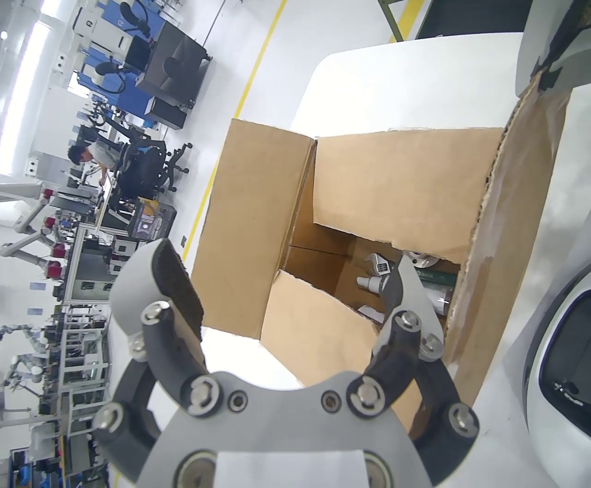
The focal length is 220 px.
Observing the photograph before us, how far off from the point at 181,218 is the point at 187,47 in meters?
2.251

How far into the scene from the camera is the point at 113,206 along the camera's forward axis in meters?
2.627

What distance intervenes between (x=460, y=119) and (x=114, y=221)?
339.7 centimetres

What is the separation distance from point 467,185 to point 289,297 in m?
0.229

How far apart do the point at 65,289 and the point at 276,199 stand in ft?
12.422

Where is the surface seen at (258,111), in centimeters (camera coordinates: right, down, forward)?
(-25.2, -115.4, 186.7)

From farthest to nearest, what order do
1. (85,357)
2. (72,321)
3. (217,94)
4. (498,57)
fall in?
(72,321) > (85,357) > (217,94) > (498,57)

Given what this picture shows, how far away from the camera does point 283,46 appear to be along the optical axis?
5.859ft

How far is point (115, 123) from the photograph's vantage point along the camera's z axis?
7.598ft

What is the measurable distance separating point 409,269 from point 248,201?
0.263 meters

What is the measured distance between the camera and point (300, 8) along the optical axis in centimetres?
172.4

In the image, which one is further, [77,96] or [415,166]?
[77,96]

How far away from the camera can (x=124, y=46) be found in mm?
2582

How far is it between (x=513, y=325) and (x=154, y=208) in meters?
3.054

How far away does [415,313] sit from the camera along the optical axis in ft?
0.267

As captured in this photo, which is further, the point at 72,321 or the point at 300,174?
the point at 72,321

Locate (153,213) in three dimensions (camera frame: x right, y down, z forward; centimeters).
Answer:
(-161.5, -39.1, 260.3)

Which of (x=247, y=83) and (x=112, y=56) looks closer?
(x=247, y=83)

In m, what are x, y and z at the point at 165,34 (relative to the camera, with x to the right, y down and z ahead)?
(-1.527, -2.624, 2.532)

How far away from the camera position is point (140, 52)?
264.8cm

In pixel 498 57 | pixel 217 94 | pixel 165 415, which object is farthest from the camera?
pixel 217 94

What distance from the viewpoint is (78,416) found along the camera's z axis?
3.515m

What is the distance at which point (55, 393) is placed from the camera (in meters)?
3.337
